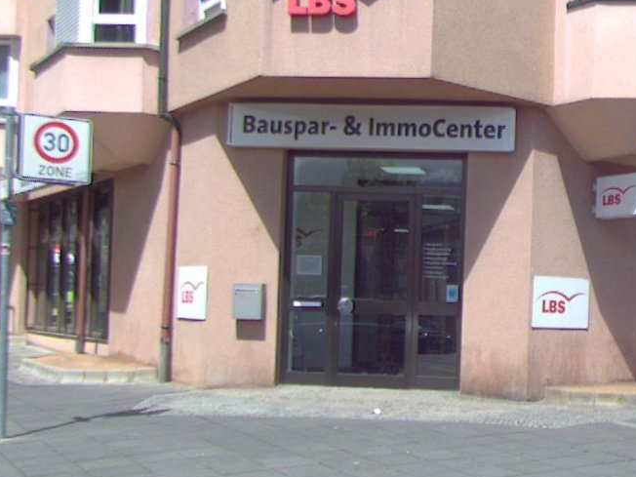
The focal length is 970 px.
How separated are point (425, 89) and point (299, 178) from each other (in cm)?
372

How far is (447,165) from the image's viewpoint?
13934 mm

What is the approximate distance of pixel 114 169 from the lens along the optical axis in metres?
16.6

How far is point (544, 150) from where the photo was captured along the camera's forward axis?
38.9 ft

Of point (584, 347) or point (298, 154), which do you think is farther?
point (298, 154)

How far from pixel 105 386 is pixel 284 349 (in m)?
2.42

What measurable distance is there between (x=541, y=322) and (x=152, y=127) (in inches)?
247

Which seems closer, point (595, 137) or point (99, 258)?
point (595, 137)

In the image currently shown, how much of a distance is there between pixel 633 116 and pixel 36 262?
1460 cm

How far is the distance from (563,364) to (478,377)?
43.8 inches

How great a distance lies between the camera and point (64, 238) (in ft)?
66.4

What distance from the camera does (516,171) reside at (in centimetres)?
1183

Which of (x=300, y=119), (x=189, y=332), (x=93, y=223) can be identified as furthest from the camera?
(x=93, y=223)

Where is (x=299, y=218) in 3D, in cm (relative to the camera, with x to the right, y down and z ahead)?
(-23, -27, 1504)

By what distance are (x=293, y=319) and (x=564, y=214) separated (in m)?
3.89

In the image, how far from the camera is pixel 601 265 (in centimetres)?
1230

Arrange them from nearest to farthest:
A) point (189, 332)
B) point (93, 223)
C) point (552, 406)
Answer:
point (552, 406), point (189, 332), point (93, 223)

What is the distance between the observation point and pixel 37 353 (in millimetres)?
18725

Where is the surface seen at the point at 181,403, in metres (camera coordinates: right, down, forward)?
(-1.48, 1.81, 11.54)

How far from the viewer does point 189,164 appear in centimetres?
1384

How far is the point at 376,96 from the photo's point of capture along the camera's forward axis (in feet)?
40.8

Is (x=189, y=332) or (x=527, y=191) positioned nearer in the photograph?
(x=527, y=191)

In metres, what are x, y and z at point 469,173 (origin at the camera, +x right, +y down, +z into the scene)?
(1.88, -0.80, 12.02)
